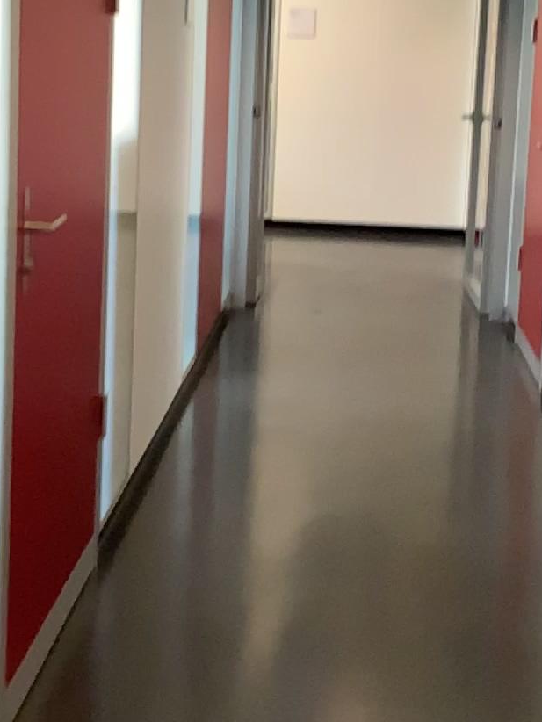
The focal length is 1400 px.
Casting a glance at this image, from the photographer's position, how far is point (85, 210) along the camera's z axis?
3.40 meters

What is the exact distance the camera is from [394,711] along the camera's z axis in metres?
3.15

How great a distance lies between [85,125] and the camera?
3327 mm

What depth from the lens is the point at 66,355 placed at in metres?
3.41

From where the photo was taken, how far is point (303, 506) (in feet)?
14.6

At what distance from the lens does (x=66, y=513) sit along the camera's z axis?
3.53m

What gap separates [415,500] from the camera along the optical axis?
4529 millimetres
